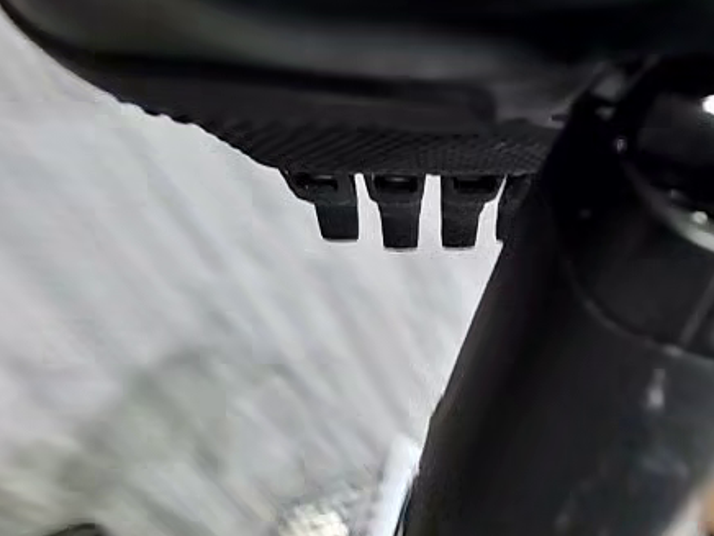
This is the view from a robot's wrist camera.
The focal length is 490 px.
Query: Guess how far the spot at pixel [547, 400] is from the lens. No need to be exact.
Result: Maybe 2 inches.
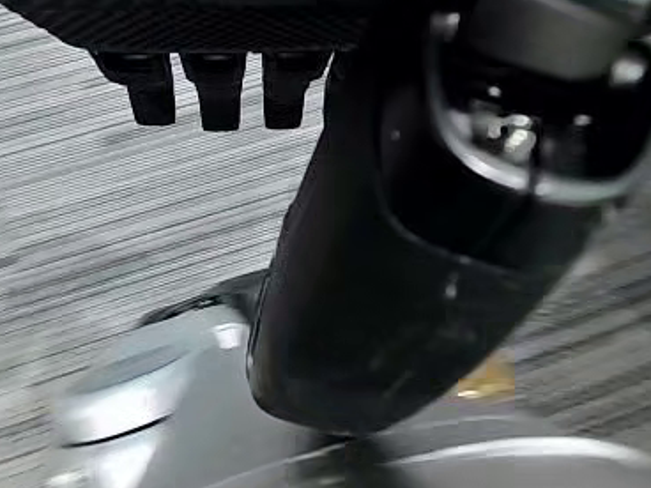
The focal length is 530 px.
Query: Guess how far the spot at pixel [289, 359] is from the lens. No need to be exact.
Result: Maybe 3 inches.
